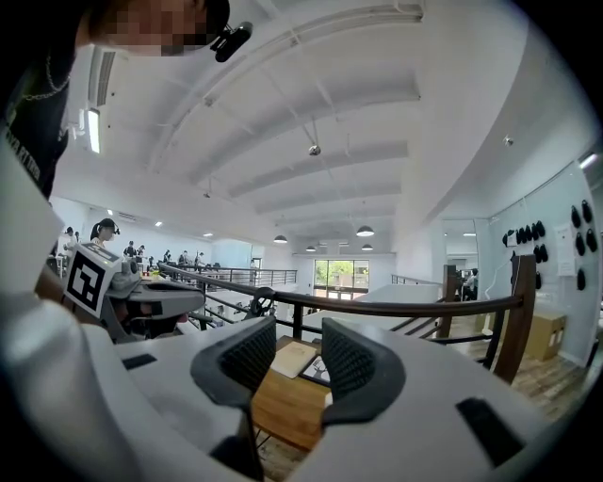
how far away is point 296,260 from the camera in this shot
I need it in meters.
I'd estimate 6.664 m.
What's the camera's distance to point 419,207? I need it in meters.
It's 2.313 m away.
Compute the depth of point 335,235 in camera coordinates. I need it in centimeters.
Looks like 684.7 cm.
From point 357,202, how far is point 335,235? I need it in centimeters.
It's about 235.0 cm.
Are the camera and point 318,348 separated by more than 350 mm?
Yep.
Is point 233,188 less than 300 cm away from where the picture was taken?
Nope.
